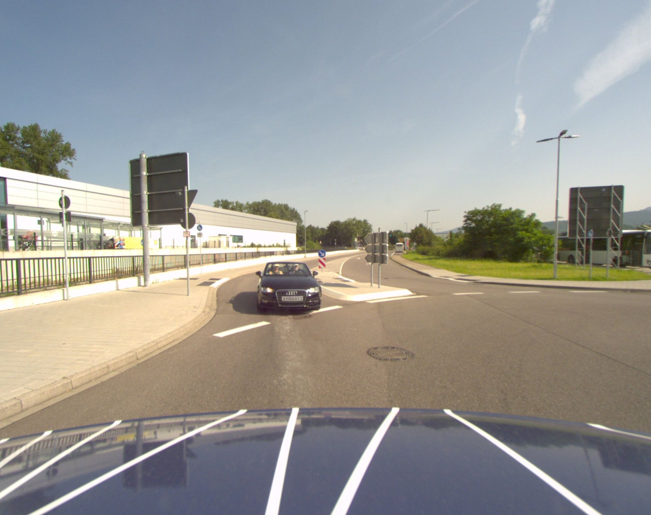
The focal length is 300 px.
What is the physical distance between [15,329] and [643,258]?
1393 inches

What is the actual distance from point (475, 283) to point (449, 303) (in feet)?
27.5

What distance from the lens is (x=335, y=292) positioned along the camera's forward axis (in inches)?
486

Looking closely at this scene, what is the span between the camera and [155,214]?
11.9 metres

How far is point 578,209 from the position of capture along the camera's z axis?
75.7 feet

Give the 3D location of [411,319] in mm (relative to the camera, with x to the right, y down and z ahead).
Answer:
(2210, 1635, 8037)

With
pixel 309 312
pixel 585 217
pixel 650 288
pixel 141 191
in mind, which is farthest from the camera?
pixel 585 217

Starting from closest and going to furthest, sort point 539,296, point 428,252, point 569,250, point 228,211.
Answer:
point 539,296, point 569,250, point 228,211, point 428,252

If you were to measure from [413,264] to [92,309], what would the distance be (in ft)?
106

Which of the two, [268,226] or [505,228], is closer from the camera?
[505,228]

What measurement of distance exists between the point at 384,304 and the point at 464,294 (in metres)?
4.82

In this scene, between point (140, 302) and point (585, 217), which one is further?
point (585, 217)

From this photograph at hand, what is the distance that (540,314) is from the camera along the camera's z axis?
9152mm

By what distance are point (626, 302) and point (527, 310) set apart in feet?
17.2

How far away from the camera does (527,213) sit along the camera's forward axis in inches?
1381

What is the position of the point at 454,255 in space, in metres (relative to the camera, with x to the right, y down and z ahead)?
(18.06, -0.23, 44.60)

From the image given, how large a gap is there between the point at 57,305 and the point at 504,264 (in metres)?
32.5

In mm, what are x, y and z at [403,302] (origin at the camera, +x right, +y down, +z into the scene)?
(2739, 1626, 11026)

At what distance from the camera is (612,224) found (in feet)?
75.3

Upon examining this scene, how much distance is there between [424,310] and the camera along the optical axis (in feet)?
31.0

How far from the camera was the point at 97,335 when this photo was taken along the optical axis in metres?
5.44

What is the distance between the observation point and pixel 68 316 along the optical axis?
680 centimetres
